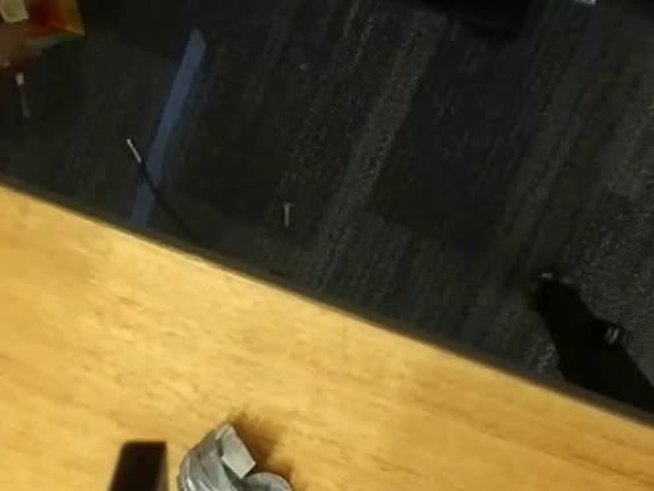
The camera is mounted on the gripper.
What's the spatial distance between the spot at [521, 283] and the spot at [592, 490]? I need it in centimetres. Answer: 95.5 cm
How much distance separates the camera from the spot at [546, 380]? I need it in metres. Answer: 0.351 m
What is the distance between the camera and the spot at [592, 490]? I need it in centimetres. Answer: 34.6 cm
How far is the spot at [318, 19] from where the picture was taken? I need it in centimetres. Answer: 131.7 cm
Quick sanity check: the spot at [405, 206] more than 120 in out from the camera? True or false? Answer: false
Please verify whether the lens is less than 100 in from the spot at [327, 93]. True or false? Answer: true
